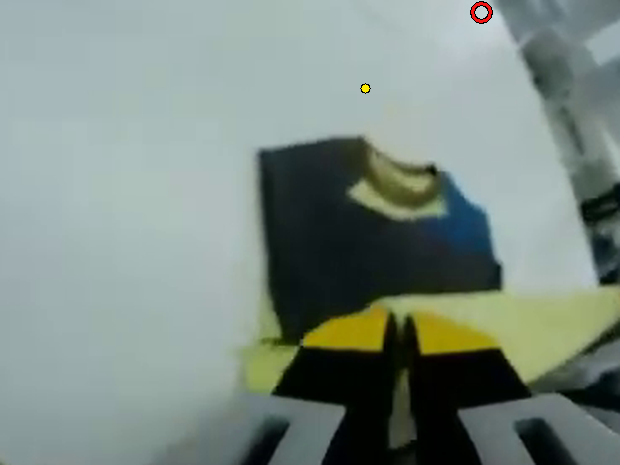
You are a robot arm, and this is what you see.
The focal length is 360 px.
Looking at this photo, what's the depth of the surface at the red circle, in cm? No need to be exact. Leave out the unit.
84
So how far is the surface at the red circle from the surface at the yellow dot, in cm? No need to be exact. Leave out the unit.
79
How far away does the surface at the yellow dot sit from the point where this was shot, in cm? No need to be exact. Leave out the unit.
41
